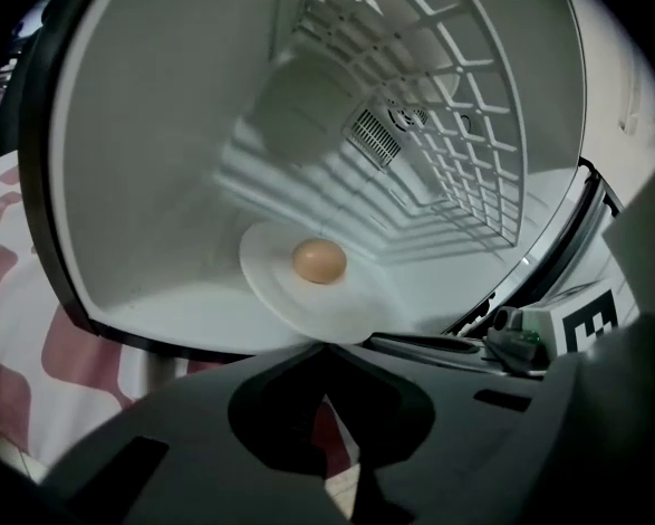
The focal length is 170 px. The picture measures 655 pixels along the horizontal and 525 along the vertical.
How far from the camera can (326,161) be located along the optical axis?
8.56 inches

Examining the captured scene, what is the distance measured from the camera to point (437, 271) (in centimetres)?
26.6

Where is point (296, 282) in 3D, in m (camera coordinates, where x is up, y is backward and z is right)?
(-0.016, -0.139, -0.026)

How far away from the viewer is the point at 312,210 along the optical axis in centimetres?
26.1

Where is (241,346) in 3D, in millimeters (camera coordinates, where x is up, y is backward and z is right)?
(-50, -87, -51)

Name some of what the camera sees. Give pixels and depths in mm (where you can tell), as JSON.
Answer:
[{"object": "plate", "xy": [305, 304]}, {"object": "white wire shelf", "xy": [449, 103]}, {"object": "brown egg", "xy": [319, 260], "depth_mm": 141}]

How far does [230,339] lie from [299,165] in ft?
0.715

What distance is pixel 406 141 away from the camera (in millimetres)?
219

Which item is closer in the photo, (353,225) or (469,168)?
(469,168)

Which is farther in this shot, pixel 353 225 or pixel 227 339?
pixel 353 225

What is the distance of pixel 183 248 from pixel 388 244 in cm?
35.1

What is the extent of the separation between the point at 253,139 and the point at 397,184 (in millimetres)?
239

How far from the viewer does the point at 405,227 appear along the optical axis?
336mm

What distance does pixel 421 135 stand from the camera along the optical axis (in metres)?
0.163

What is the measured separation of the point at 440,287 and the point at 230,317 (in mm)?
301

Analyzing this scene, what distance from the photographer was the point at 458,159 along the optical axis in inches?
5.85

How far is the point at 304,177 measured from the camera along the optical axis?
223 mm

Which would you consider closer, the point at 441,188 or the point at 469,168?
the point at 469,168
